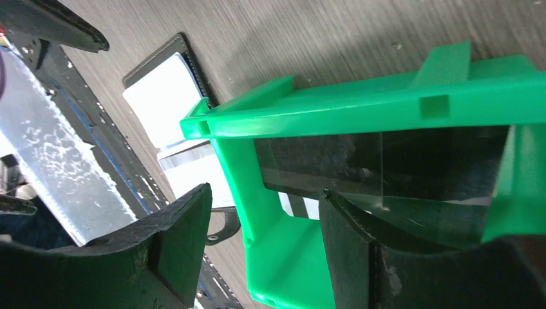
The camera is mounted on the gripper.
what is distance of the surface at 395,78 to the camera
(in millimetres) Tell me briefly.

137mm or so.

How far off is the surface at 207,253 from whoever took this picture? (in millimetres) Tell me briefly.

357mm from the camera.

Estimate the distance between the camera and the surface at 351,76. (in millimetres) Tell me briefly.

About 157mm.

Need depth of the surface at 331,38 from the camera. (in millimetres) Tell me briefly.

About 153mm.

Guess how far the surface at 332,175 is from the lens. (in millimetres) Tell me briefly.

170mm or so.

